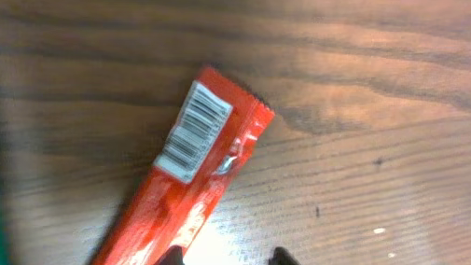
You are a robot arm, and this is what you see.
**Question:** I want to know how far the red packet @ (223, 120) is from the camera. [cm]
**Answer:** Roughly 10.9 centimeters.

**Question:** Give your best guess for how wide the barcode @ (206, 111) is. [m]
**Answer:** roughly 0.015 meters

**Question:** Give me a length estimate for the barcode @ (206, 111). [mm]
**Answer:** around 32 millimeters

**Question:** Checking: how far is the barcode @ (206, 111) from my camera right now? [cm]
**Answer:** It's about 10.8 centimeters away.

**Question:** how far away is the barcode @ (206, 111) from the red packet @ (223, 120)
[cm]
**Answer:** I get 0.7 centimeters.

